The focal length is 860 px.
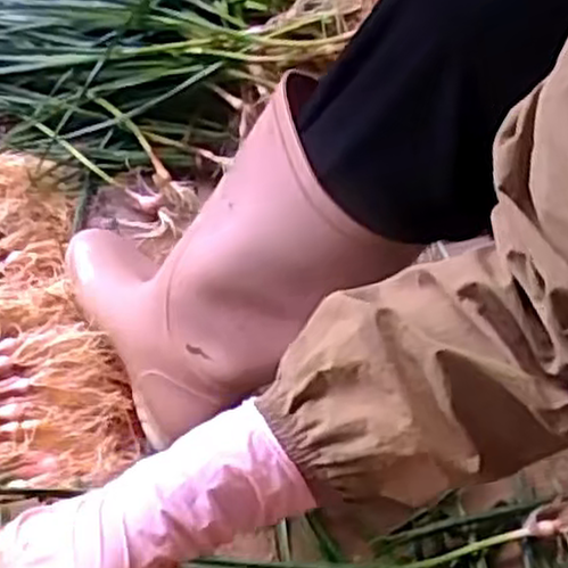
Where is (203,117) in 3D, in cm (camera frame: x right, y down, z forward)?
(-8.8, -17.9, 91.8)

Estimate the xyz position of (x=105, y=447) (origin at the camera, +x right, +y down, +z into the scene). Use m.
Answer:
(-0.152, 0.138, 0.723)

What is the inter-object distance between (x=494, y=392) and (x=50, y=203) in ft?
1.825

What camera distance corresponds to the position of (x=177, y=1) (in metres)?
0.861

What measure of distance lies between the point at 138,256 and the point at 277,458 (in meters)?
0.435

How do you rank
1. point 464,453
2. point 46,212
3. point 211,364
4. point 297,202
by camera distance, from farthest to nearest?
point 46,212 → point 211,364 → point 297,202 → point 464,453

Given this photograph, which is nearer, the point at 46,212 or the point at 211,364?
the point at 211,364

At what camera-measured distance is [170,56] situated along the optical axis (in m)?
0.860

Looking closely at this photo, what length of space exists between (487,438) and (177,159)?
560 millimetres

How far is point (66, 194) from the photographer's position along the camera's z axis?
854 millimetres

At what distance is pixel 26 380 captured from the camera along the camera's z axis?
71.2cm

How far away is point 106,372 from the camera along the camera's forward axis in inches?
29.41

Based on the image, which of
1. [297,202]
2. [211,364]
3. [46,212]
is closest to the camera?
[297,202]

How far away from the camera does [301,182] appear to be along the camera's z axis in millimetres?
519

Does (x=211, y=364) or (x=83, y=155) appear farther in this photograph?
(x=83, y=155)

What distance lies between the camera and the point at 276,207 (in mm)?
541

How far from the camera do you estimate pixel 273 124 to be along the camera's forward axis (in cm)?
52.2

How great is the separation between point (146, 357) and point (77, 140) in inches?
11.63

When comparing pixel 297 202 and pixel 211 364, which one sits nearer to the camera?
pixel 297 202

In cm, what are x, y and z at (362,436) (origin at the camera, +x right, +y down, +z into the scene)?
(3.5, 6.9, 39.7)

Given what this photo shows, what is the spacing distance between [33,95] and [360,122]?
0.521m

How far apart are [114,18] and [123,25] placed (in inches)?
0.50

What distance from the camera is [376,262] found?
536mm
